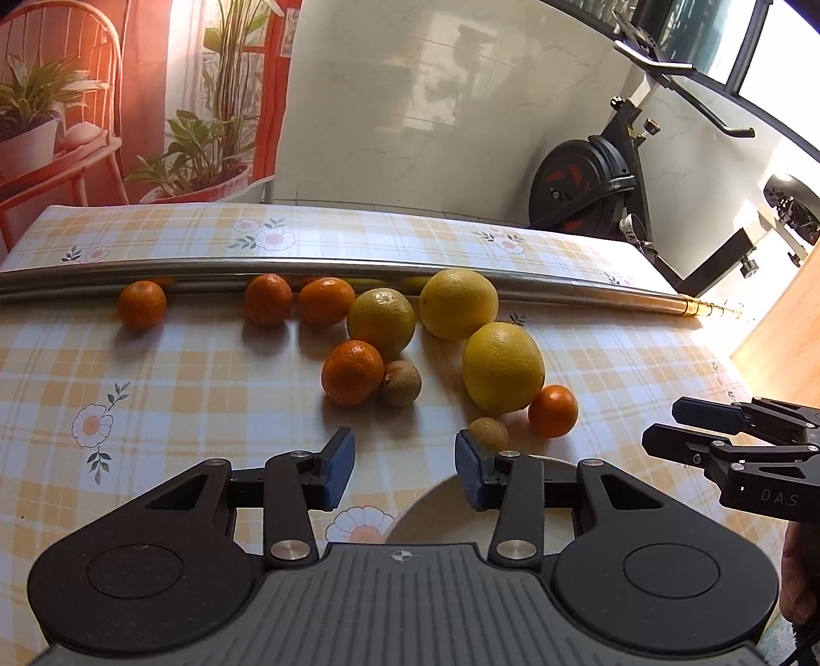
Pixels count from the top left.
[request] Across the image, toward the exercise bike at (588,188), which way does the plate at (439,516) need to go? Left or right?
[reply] right
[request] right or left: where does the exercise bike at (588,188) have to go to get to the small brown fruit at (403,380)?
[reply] left
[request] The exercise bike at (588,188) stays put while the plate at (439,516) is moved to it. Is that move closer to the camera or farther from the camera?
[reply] farther
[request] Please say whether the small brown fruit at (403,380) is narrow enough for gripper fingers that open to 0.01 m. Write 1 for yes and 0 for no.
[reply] 0
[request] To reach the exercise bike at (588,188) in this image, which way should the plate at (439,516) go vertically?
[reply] up
